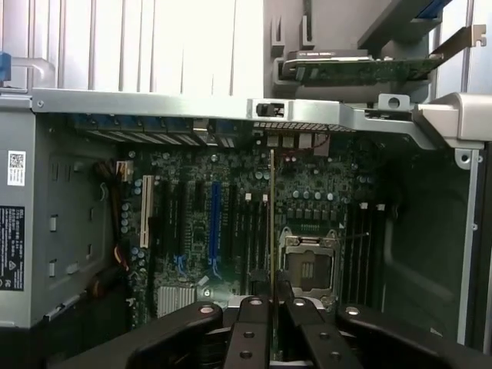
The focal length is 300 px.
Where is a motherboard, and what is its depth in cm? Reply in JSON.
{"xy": [198, 230], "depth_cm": 37.4}
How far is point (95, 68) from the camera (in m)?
0.378
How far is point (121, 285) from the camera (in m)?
0.344
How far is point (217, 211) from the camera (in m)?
0.371
